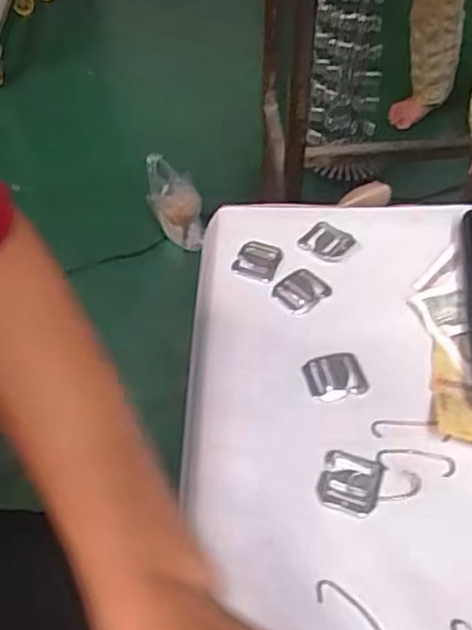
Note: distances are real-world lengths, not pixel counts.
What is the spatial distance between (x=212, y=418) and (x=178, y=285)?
1104mm

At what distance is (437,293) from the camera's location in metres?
0.45

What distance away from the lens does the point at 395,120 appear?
2.07 meters

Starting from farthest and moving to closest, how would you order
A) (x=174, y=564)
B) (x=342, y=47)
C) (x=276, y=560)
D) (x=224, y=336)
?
(x=342, y=47) → (x=224, y=336) → (x=276, y=560) → (x=174, y=564)

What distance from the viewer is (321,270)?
47.2cm

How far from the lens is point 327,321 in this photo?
0.44 meters

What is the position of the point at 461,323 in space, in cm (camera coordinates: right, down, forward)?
(14.0, 0.4, 43.5)

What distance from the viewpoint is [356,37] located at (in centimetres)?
153.2

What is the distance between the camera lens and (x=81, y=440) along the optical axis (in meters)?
0.28

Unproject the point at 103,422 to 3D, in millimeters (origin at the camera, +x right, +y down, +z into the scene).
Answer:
(-59, 47, 291)

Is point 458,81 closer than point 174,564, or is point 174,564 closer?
point 174,564

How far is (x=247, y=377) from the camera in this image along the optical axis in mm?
414

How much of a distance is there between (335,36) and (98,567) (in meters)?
1.53

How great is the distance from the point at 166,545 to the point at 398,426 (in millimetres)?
184

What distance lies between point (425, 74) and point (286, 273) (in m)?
1.88

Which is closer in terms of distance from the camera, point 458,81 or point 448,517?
point 448,517

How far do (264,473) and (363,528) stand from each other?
0.06 m

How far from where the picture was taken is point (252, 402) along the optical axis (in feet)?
1.32

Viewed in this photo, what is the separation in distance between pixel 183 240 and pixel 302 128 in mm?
638

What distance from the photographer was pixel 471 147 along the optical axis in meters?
1.32

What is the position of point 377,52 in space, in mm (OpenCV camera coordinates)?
(321, -602, 1527)

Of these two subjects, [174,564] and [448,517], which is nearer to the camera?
[174,564]

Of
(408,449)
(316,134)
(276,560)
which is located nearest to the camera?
(276,560)
